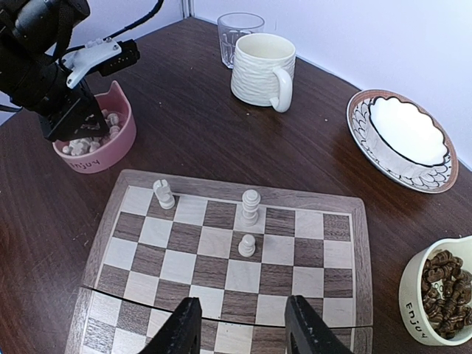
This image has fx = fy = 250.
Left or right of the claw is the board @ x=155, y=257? Left.
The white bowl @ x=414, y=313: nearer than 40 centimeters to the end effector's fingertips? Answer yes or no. Yes.
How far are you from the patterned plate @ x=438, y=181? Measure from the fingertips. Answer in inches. 13.8 inches.
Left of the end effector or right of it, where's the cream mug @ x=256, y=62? Right.
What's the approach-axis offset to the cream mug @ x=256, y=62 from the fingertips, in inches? 11.5 inches.
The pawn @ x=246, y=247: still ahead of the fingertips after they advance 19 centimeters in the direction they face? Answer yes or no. No.
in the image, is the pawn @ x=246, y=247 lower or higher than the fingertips Higher.
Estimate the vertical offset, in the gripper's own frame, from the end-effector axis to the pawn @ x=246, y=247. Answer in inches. Down: 2.2 inches.
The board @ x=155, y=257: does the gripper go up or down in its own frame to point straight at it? Down.
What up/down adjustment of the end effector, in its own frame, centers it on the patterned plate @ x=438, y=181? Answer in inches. Down: 1.4 inches.
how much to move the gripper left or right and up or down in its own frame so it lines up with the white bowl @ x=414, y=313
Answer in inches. Right: 7.0 inches; down: 4.7 inches.
